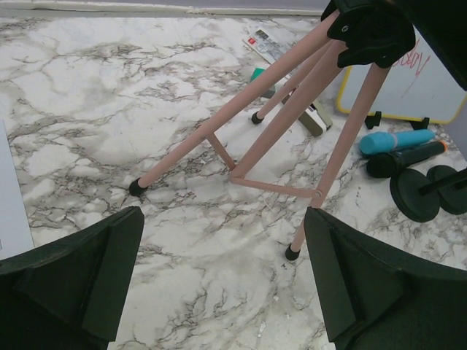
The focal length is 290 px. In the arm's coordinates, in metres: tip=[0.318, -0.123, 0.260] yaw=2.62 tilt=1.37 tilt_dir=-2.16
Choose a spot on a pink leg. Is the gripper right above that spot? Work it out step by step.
Pink leg: at (317, 39)
Spot straight below the gripper: (165, 279)
Offset right in the picture ~ 0.060 m
Offset up in the picture ~ 0.131 m
Picture right, in the arm's axes = (cos(yaw), sin(yaw)) = (cos(2.62), sin(2.62)) = (-0.867, 0.498)
Picture up, in the arm's axes = (-sin(yaw), cos(yaw)) = (-0.498, -0.867)
Move = offset right * picture right + offset up * picture up = 0.060 * (-0.867, 0.498) + 0.131 * (-0.498, -0.867) = (-0.117, -0.084) m
New position = tip + move = (0.318, -0.123) + (-0.117, -0.084) = (0.201, -0.207) m
Length of the move = sqrt((-0.117)**2 + (-0.084)**2) = 0.144 m
Lined up (within 0.02 m)? 0.144 >= 0.02, so no
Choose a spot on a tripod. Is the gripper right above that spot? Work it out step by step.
Tripod: at (349, 36)
Spot straight below the gripper: (165, 279)
Offset right in the picture ~ 0.072 m
Offset up in the picture ~ 0.119 m
Picture right, in the arm's axes = (cos(yaw), sin(yaw)) = (cos(2.62), sin(2.62)) = (-0.867, 0.498)
Picture up, in the arm's axes = (-sin(yaw), cos(yaw)) = (-0.498, -0.867)
Move = offset right * picture right + offset up * picture up = 0.072 * (-0.867, 0.498) + 0.119 * (-0.498, -0.867) = (-0.122, -0.067) m
New position = tip + move = (0.318, -0.123) + (-0.122, -0.067) = (0.196, -0.190) m
Length of the move = sqrt((-0.122)**2 + (-0.067)**2) = 0.139 m
Lined up (within 0.02 m)? 0.139 >= 0.02, so no
